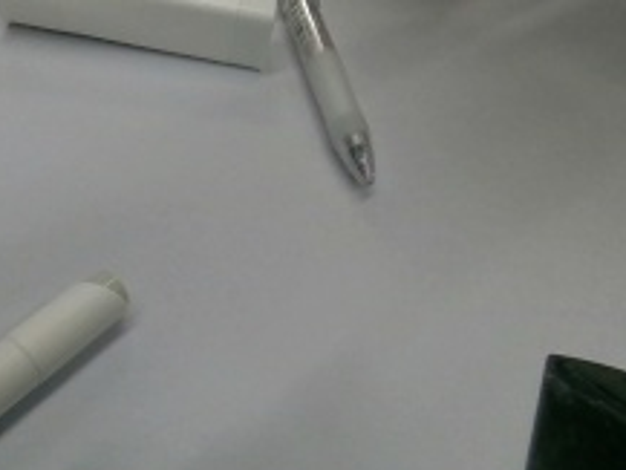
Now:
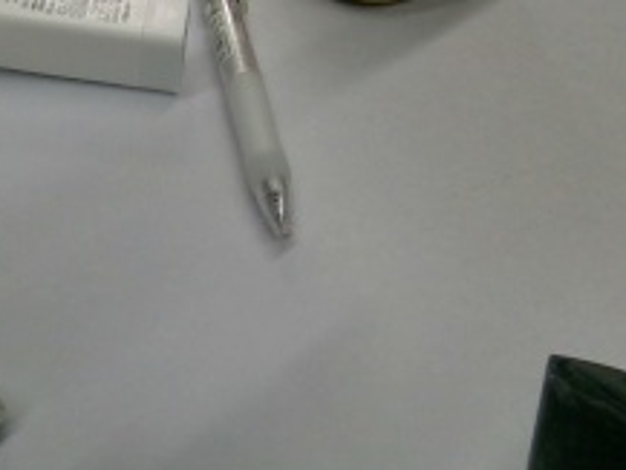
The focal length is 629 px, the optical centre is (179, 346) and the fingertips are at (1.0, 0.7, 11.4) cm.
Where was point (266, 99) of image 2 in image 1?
[342, 68]
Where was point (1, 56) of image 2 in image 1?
[105, 27]
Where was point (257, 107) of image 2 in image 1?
[335, 75]
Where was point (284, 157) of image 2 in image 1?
[362, 118]
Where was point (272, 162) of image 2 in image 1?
[353, 123]
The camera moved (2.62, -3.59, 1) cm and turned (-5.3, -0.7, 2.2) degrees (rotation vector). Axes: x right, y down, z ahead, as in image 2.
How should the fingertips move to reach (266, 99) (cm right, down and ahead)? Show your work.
Same point in image 1: (342, 68)
Lens distortion: small
With the camera's turn undone = (342, 68) rotated by (5.3, 0.7, -2.2) degrees = (346, -12)
Parallax in y = -12 − 99 = -111 px
Pixels from centre = -12 − 346 = -358 px
Depth = (focal length × move down − pixels from centre × move ahead) ÷ parallax = (629 × (-3.59) − (-358) × 1) ÷ (-111) = (-2258.11 − (-358)) ÷ (-111) = -1900.11 ÷ (-111) = 17.1 cm
Right of the camera = (x − centre x) × depth ÷ focal length = (266 − 179) × 17.1 ÷ 629 = 2.4 cm
Down from the camera = (y − centre y) × depth ÷ focal length = (99 − 346) × 17.1 ÷ 629 = -6.7 cm
From the fingertips = (right, down, depth) − fingertips = (2.4, -6.7, 17.1) − (1.0, 0.7, 11.4) = (1.4, -7.4, 5.7) cm
Between the fingers? no
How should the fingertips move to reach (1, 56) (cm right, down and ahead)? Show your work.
Same point in image 1: (105, 27)
Lens distortion: small
With the camera's turn undone = (105, 27) rotated by (5.3, 0.7, -2.2) degrees = (95, -46)
Parallax in y = -46 − 56 = -102 px
Pixels from centre = -46 − 346 = -392 px
Depth = (focal length × move down − pixels from centre × move ahead) ÷ parallax = (629 × (-3.59) − (-392) × 1) ÷ (-102) = (-2258.11 − (-392)) ÷ (-102) = -1866.11 ÷ (-102) = 18.3 cm
Right of the camera = (x − centre x) × depth ÷ focal length = (1 − 179) × 18.3 ÷ 629 = -5.2 cm
Down from the camera = (y − centre y) × depth ÷ focal length = (56 − 346) × 18.3 ÷ 629 = -8.4 cm
From the fingertips = (right, down, depth) − fingertips = (-5.2, -8.4, 18.3) − (1.0, 0.7, 11.4) = (-6.2, -9.1, 6.9) cm
Between the fingers? no
